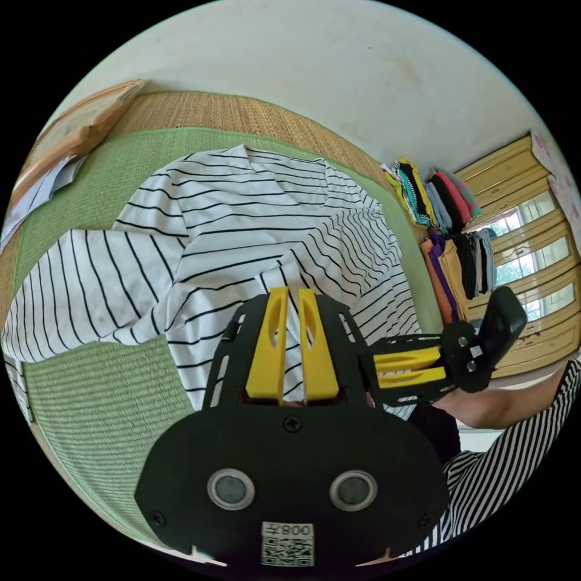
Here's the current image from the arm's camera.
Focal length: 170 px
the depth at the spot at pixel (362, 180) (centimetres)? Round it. 53 centimetres
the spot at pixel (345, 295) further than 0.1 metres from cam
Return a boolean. true
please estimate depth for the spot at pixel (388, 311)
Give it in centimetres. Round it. 37 centimetres
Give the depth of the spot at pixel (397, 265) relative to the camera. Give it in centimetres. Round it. 45 centimetres
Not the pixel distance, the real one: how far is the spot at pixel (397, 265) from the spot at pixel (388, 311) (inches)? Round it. 7 inches
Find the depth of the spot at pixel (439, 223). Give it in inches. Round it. 34 inches
